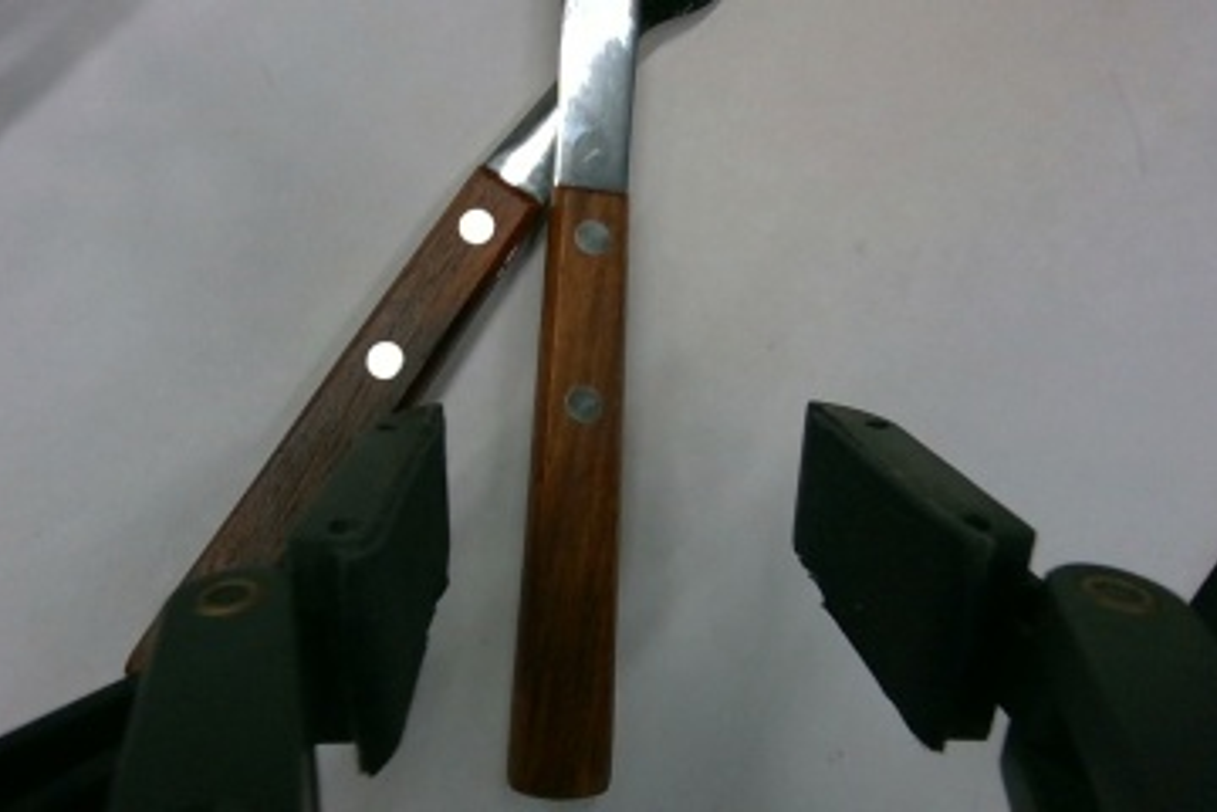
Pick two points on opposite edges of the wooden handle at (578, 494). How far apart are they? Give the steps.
Real size ≈ 1.4 cm
Edge pixels: (533, 492), (617, 496)
Size in the image = √((617 − 533)² + (496 − 492)²) = 84 px
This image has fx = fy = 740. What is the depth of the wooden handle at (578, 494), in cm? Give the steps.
Distance from the camera = focal length × real size / size in the image = 740 × 1.4 / 84 = 12.3 cm
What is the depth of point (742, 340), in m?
0.133
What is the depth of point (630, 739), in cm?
12.2
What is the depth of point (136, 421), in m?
0.122
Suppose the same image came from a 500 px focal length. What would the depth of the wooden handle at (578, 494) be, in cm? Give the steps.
Distance from the camera = focal length × real size / size in the image = 500 × 1.4 / 84 = 8.3 cm
